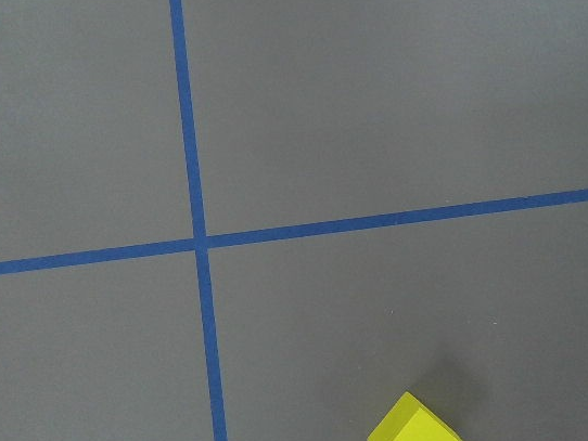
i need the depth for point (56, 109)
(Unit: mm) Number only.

426

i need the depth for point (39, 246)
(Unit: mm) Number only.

418

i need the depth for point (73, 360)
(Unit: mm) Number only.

410

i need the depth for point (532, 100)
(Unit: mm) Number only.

416

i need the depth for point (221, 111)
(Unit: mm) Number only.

422

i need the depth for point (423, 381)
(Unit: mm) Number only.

401

